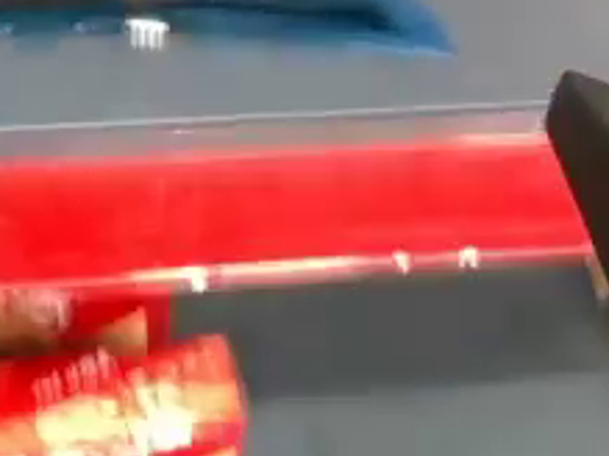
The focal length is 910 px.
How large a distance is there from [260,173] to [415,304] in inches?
18.94

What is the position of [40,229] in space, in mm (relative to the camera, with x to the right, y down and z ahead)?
(-77, 1, 259)

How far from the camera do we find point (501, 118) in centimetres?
29.0

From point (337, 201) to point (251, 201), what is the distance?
2.7 cm

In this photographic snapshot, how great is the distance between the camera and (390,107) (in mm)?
285

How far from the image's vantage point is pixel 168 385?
0.533 meters

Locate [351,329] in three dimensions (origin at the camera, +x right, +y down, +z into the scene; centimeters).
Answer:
(3.2, 7.4, 71.2)

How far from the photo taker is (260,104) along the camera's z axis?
0.910ft

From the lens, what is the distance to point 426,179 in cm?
28.7

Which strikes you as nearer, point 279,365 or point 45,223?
point 45,223

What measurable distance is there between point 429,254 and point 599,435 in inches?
18.53

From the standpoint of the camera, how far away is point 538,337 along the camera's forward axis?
74.6 centimetres

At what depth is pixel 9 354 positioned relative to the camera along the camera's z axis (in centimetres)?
61.0

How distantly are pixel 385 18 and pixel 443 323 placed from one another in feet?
1.509

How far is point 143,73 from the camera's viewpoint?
27.5 cm

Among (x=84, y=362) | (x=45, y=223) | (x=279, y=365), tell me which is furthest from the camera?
(x=279, y=365)

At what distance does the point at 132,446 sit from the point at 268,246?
11.18 inches

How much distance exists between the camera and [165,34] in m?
0.286

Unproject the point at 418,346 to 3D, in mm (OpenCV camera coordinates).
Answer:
(81, 86, 718)

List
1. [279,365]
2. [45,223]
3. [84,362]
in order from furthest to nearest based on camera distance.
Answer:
[279,365]
[84,362]
[45,223]

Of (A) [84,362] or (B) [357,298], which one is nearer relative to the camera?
(A) [84,362]

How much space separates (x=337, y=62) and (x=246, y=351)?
16.47 inches

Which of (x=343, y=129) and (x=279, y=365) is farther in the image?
(x=279, y=365)
